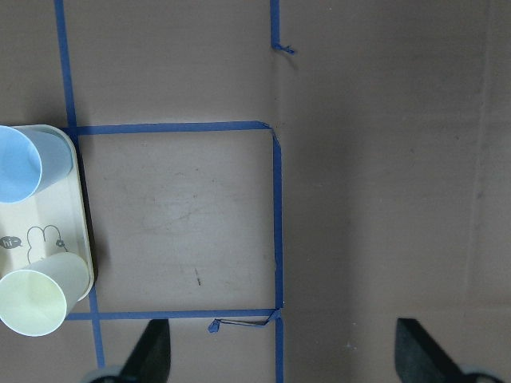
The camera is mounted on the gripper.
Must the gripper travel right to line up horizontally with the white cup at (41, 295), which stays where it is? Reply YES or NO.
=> NO
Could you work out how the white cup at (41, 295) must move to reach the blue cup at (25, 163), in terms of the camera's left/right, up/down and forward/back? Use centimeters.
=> 1.1cm to the left, then 15.9cm up, then 1.3cm back
